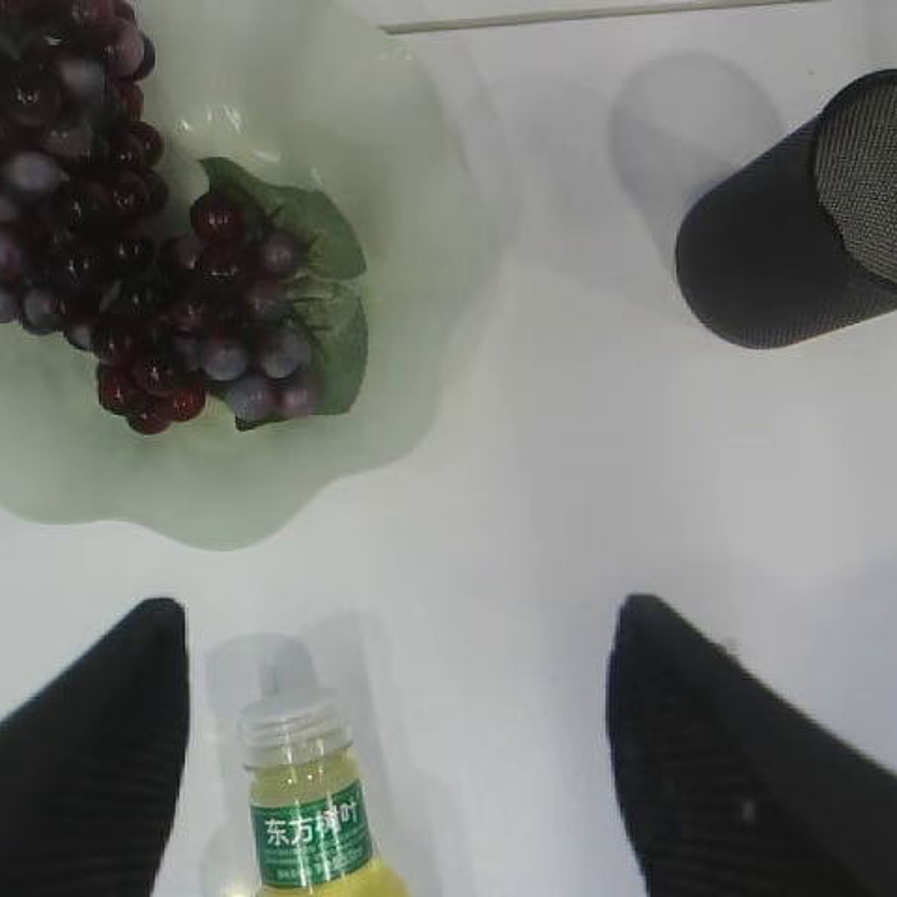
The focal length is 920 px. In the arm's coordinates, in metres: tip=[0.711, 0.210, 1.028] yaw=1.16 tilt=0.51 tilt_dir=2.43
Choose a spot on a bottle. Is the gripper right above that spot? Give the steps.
Bottle: pixel (314, 845)
Going straight down, the gripper lands at: (286, 570)
Error right in the picture ≈ 0.010 m
Error up in the picture ≈ -0.090 m
Picture right, in the arm's axes = (cos(yaw), sin(yaw)) = (cos(1.16), sin(1.16)) = (0.399, 0.917)
Picture up, in the arm's axes = (-sin(yaw), cos(yaw)) = (-0.917, 0.399)
Move = error right × picture right + error up × picture up = 0.010 × (0.399, 0.917) + (-0.090) × (-0.917, 0.399) = (0.087, -0.027) m
Target = tip + move = (0.711, 0.210) + (0.087, -0.027) = (0.798, 0.183) m
Length of the move = √(0.087² + (-0.027)²) = 0.091 m
Lined up (within 0.02 m)? 0.091 ≥ 0.02, so no
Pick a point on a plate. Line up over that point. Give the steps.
Plate: pixel (294, 88)
Going straight down, the gripper lands at: (286, 570)
Error right in the picture ≈ -0.003 m
Error up in the picture ≈ 0.192 m
Picture right, in the arm's axes = (cos(yaw), sin(yaw)) = (cos(1.16), sin(1.16)) = (0.399, 0.917)
Picture up, in the arm's axes = (-sin(yaw), cos(yaw)) = (-0.917, 0.399)
Move = error right × picture right + error up × picture up = -0.003 × (0.399, 0.917) + 0.192 × (-0.917, 0.399) = (-0.177, 0.074) m
Target = tip + move = (0.711, 0.210) + (-0.177, 0.074) = (0.534, 0.284) m
Length of the move = √((-0.177)² + 0.074²) = 0.192 m
Lined up before the move (within 0.02 m)? 0.192 ≥ 0.02, so no
